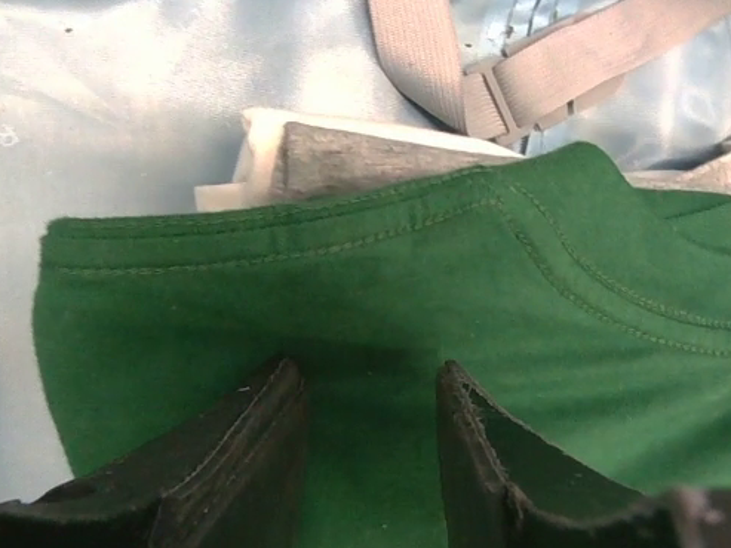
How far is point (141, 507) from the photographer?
6.2cm

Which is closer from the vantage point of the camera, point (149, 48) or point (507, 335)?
point (507, 335)

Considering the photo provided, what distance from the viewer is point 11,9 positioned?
178mm

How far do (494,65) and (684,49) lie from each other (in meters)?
0.070

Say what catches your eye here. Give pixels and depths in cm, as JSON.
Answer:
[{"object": "grey strap", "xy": [414, 21], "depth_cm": 18.2}]

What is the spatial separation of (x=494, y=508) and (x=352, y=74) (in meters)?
0.150

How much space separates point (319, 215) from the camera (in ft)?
0.418

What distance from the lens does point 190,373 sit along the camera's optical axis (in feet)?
0.426

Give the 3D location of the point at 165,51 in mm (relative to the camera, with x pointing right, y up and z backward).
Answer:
(-57, 64, -187)

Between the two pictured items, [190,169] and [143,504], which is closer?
[143,504]

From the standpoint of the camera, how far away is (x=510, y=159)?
0.586 feet

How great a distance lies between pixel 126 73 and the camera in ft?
0.615

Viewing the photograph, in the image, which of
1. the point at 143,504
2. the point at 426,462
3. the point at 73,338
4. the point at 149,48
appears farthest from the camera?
the point at 149,48

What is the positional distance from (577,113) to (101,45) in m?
0.156

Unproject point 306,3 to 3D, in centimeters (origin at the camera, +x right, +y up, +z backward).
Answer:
(-1.7, 7.7, -18.5)

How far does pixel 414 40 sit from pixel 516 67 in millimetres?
51

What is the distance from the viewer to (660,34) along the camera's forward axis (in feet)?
0.726

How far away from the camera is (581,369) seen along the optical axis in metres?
0.160
